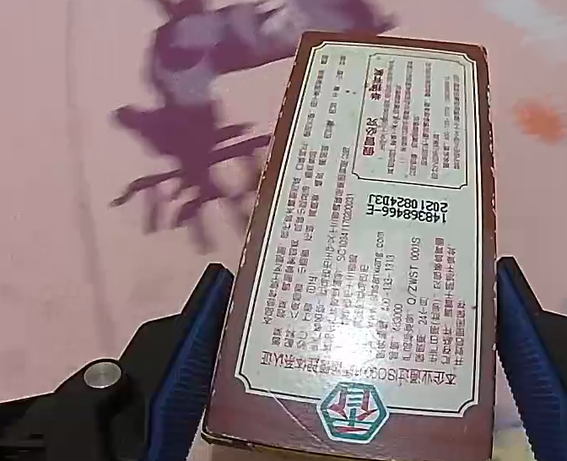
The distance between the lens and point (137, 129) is 8.8 inches.
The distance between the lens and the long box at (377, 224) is 4.6 inches.
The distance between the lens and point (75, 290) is 7.2 inches.
